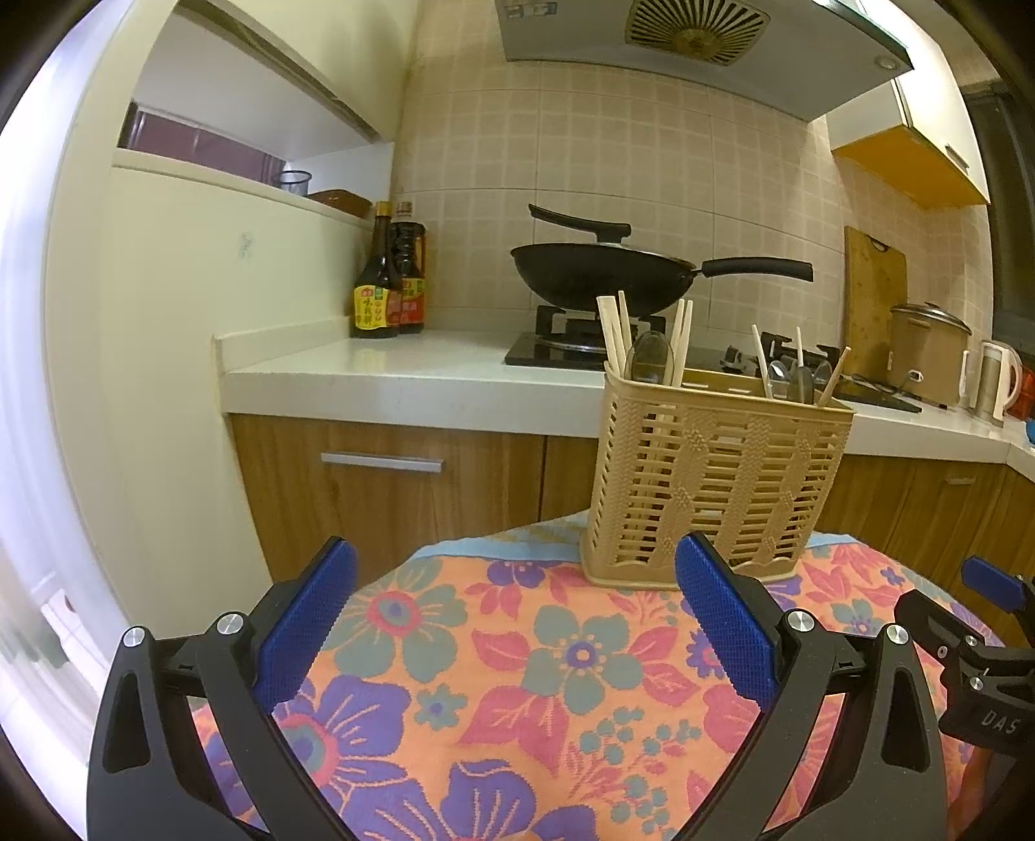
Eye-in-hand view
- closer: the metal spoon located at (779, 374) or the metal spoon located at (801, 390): The metal spoon located at (801, 390)
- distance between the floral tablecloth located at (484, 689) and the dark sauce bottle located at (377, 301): 67.3 centimeters
